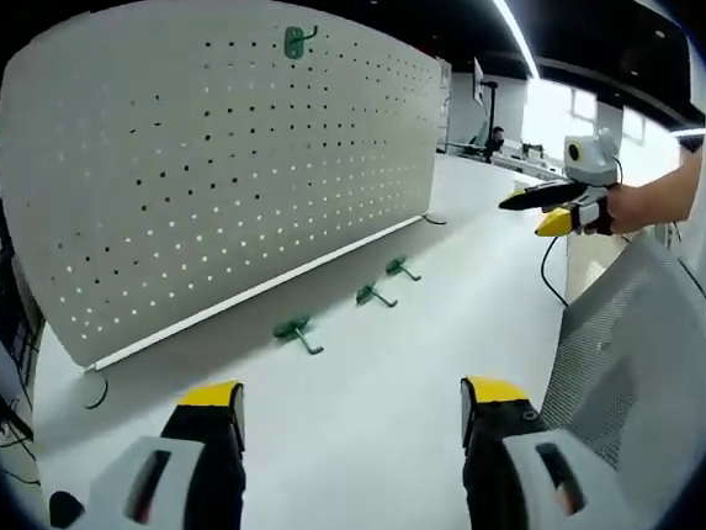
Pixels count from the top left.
[request] I need to know which is nearer the camera, pixel 445,473 or pixel 267,236.
[reply] pixel 445,473
[request] Depth reading at pixel 380,211?
[reply] approx. 46.6 centimetres
[request] Estimate the real-world distance between pixel 561,297 and pixel 267,236.
[reply] approx. 45.8 centimetres
[request] Find the depth of pixel 561,297.
[reply] approx. 32.5 centimetres
[request] Please tell me the depth of pixel 551,295 as seen from the camera.
[reply] approx. 33.8 centimetres
[request] which one closer to camera, pixel 382,78 or pixel 502,268?
[reply] pixel 382,78
